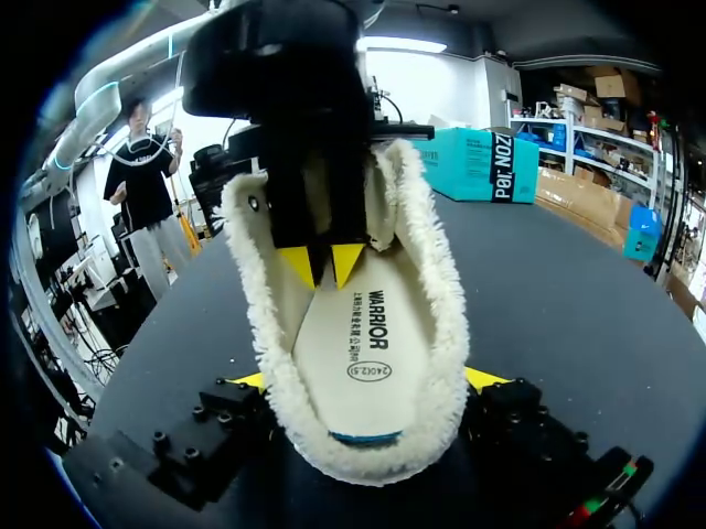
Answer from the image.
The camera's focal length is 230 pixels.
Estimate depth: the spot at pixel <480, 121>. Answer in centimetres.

The spot at pixel <480, 121> lies at roughly 265.8 cm from the camera.

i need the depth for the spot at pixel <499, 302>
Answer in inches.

The z-distance from the camera to the spot at pixel <499, 302> is 6.1 in.

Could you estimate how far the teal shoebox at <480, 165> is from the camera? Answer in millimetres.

The camera is separated from the teal shoebox at <480, 165> by 363 mm.

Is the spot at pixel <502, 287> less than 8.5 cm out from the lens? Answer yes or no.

no

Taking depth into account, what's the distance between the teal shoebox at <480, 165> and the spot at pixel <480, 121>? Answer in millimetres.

The 3D distance between the teal shoebox at <480, 165> and the spot at pixel <480, 121> comes to 3571 mm.

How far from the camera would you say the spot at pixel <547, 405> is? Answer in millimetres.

The distance between the lens and the spot at pixel <547, 405> is 81 mm.

